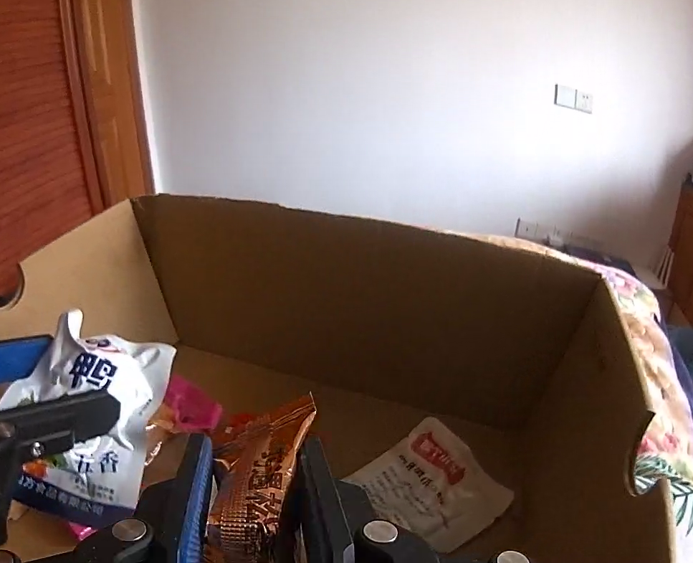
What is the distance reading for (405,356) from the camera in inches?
10.56

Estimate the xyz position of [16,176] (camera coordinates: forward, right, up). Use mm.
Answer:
(778, -724, 268)

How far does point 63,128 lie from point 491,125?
1.514m

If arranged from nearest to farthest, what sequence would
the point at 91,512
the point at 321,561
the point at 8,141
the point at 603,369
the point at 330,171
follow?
the point at 321,561 → the point at 91,512 → the point at 603,369 → the point at 8,141 → the point at 330,171

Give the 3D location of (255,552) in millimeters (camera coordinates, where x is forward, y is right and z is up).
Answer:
(80, -17, -58)

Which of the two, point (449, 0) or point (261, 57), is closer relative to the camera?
point (449, 0)

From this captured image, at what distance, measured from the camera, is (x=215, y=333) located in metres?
0.310

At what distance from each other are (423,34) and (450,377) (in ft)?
5.456

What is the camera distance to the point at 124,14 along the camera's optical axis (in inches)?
62.65

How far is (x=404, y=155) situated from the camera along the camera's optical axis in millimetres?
1810

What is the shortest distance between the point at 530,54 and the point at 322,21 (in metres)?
0.836

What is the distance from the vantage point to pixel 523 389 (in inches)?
9.90

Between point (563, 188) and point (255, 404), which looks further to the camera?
point (563, 188)

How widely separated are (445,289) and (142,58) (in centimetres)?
216.1

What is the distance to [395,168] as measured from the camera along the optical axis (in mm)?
1849

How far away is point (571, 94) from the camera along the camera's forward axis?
1499mm

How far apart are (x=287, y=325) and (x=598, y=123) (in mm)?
1785

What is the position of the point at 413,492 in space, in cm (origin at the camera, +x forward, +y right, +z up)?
(21.4, 4.0, -10.9)

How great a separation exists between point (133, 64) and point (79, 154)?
3.544 feet

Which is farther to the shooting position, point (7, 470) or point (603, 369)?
point (603, 369)

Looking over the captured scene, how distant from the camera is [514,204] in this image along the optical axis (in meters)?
1.788

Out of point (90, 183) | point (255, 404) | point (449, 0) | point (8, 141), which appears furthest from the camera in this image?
point (449, 0)

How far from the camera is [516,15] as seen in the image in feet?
4.621
